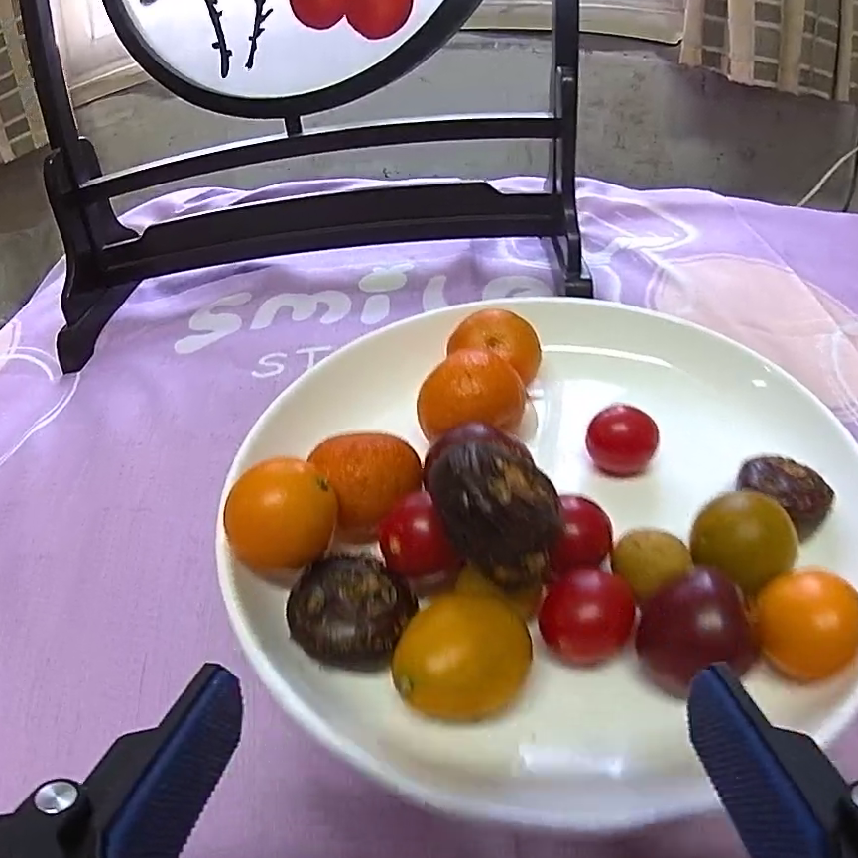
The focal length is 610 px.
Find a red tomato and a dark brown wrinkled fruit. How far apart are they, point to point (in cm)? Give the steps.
Red tomato: at (590, 610), depth ~ 17.9 cm
Dark brown wrinkled fruit: at (348, 610), depth ~ 18.2 cm
Offset in the image plane ~ 7.3 cm
Depth offset = 18.2 - 17.9 = 0.3 cm
Total distance = sqrt(offset in the image plane**2 + depth offset**2) = sqrt(7.3**2 + 0.3**2) = 7.3 cm
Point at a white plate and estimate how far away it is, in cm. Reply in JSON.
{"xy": [590, 749], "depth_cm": 17.2}
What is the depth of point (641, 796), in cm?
14.4
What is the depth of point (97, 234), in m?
0.359
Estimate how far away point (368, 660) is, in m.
0.179
